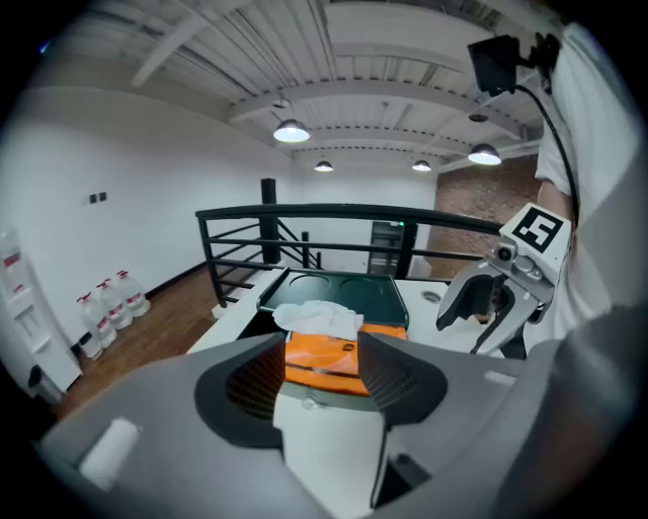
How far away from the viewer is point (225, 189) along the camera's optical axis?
231.8cm

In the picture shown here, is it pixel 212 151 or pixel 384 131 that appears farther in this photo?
pixel 384 131

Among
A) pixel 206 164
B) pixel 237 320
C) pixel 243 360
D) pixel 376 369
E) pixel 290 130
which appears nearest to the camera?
pixel 243 360

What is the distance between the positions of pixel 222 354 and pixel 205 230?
1309mm

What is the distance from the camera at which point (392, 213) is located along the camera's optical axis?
0.761 meters

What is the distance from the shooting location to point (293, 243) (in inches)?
38.42

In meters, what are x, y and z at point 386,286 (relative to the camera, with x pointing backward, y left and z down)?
(-0.307, -0.133, 0.059)

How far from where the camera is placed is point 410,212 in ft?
2.428

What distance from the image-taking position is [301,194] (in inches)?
169.04

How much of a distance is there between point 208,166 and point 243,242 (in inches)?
81.73

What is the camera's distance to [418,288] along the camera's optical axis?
42.1 centimetres

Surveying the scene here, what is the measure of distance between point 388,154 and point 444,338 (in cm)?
457.7

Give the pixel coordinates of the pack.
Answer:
[324,364]

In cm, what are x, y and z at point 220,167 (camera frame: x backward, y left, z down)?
(-212.1, 178.9, -157.9)

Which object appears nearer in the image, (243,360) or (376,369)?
(243,360)

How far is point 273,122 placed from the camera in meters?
2.608

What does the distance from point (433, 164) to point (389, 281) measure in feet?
15.691

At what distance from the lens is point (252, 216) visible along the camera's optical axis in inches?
35.85
